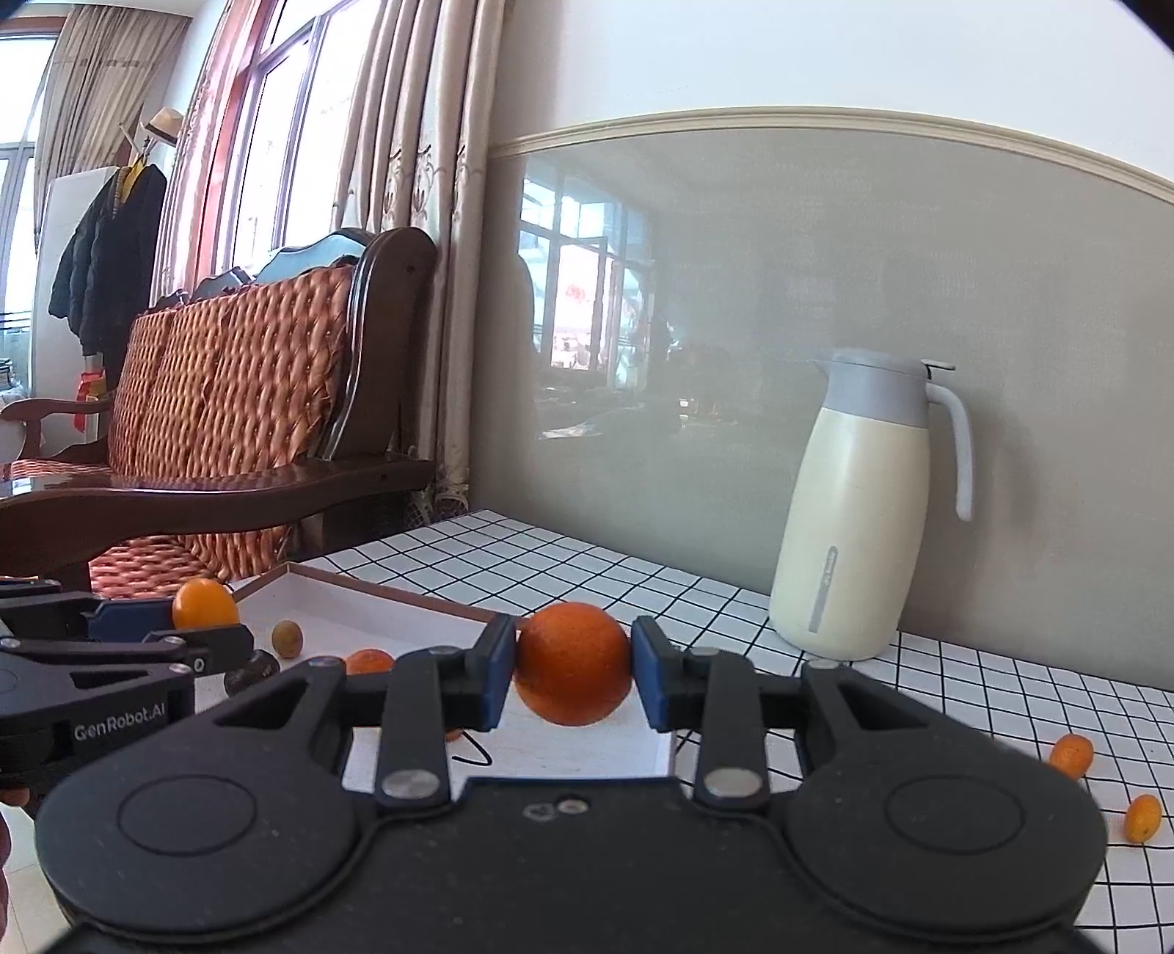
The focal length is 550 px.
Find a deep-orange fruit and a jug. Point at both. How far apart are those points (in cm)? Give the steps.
Deep-orange fruit: at (572, 671), depth ~ 12.3 cm
Jug: at (862, 485), depth ~ 41.0 cm
Gap in the image plane ~ 24.4 cm
Depth gap = 41.0 - 12.3 = 28.7 cm
Straight-line distance = sqrt(gap in the image plane**2 + depth gap**2) = sqrt(24.4**2 + 28.7**2) = 37.7 cm
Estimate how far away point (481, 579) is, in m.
0.562
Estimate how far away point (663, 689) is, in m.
0.097
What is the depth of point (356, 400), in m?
0.691
